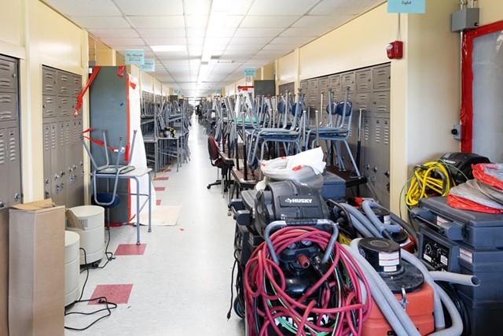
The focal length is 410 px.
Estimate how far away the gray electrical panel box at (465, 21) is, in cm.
370.9
